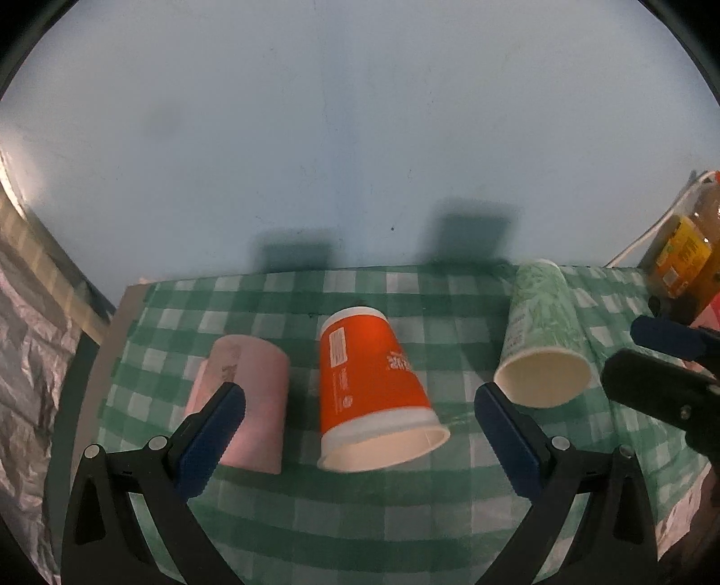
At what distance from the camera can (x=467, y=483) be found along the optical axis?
0.571 ft

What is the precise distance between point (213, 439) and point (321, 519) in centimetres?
15.1

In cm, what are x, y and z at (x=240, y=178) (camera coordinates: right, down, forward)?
(-11.3, -11.9, 22.9)

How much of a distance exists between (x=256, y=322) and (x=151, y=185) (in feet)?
0.653

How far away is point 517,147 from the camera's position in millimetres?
197

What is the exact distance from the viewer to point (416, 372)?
0.238 meters

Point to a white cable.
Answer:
[652, 229]

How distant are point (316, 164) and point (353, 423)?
0.210 metres

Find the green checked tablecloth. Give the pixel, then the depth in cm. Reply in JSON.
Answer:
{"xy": [360, 517], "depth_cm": 16.4}

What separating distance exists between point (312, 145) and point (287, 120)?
3.2 centimetres

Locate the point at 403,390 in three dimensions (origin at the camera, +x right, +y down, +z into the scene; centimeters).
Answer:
(2.7, 5.2, 15.7)

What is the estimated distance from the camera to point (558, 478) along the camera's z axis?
0.152ft

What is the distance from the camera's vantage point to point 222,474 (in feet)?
0.600

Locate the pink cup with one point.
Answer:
[245, 401]

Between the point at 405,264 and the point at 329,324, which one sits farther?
the point at 405,264

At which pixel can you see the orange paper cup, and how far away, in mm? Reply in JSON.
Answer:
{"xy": [373, 396], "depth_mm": 152}

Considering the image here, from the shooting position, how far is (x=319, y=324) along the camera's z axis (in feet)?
0.898

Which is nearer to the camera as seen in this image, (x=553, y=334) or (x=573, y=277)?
(x=553, y=334)

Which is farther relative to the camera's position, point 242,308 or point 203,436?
point 242,308

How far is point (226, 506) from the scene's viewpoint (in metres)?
0.165

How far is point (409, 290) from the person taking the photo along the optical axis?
0.296 m
